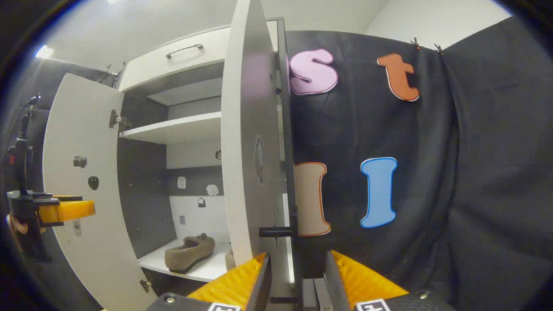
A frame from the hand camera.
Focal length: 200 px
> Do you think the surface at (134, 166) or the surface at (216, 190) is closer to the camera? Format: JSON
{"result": "surface at (134, 166)"}
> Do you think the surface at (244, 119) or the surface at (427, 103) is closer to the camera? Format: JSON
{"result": "surface at (244, 119)"}
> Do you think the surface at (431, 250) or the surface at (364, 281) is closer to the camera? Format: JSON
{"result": "surface at (364, 281)"}
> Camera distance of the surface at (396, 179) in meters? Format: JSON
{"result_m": 0.648}
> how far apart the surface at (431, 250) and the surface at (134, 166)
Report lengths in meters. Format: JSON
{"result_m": 1.309}
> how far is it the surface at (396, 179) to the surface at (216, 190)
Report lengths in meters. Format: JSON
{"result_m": 0.684}
